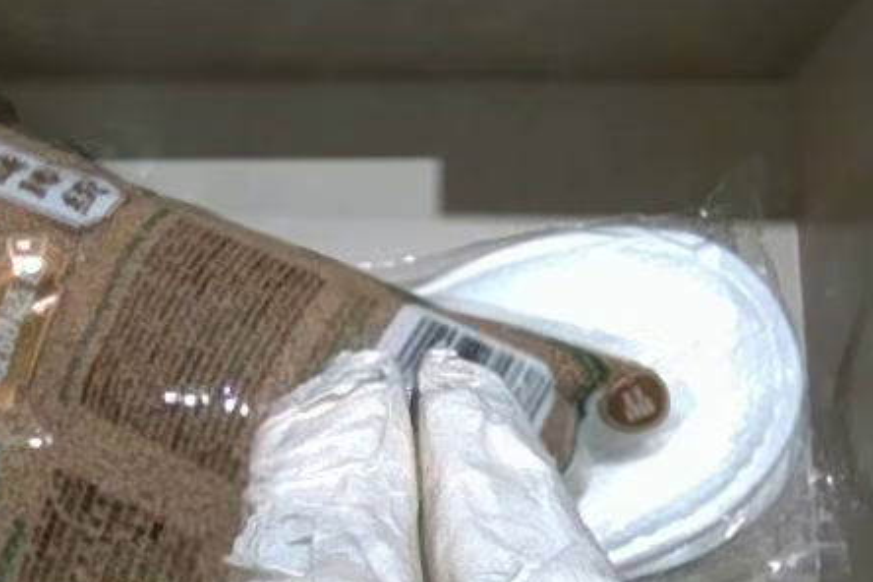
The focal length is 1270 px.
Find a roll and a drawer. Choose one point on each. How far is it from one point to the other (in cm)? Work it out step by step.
Roll: at (636, 291), depth ~ 39.1 cm
Drawer: at (435, 16), depth ~ 40.5 cm
Gap across the image ~ 10.9 cm
Depth gap = 40.5 - 39.1 = 1.4 cm
Distance = sqrt(gap across the image**2 + depth gap**2) = sqrt(10.9**2 + 1.4**2) = 11.0 cm
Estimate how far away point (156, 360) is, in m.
0.358
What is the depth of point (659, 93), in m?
0.446
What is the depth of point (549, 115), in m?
0.447
